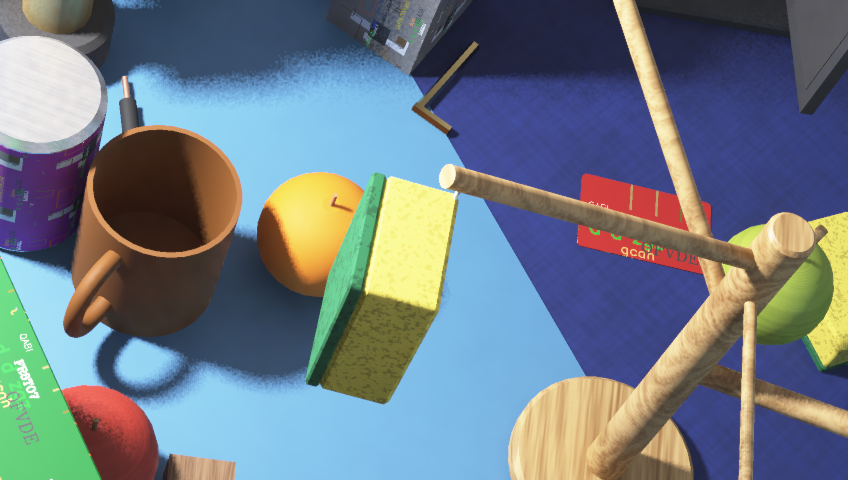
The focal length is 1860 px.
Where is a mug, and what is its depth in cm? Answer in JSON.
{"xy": [155, 212], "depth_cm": 106.8}
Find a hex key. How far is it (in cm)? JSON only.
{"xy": [440, 86], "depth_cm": 116.5}
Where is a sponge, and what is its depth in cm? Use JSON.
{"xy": [383, 288], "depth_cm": 72.7}
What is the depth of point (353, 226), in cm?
77.1
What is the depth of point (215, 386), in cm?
102.8
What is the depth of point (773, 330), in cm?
99.6
